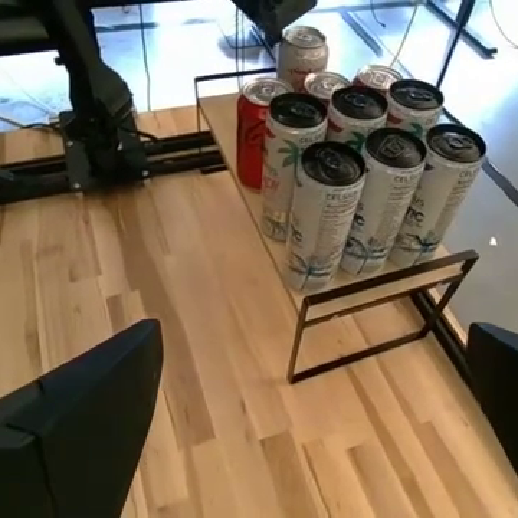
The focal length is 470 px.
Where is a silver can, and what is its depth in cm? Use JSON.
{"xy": [297, 114], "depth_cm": 42.8}
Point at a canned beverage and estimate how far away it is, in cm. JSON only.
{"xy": [328, 174], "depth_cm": 37.8}
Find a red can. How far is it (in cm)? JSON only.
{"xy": [259, 92], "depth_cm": 50.1}
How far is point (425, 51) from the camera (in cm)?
291.8
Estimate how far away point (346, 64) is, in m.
2.725
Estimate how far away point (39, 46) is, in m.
0.954
